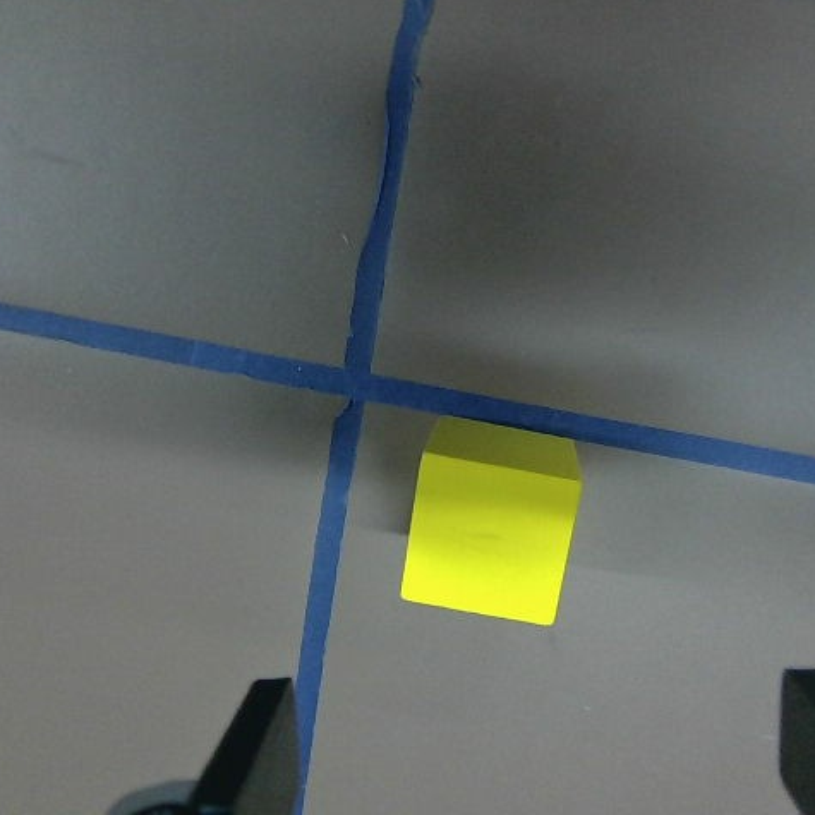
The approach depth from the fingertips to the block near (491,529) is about 80 millimeters.
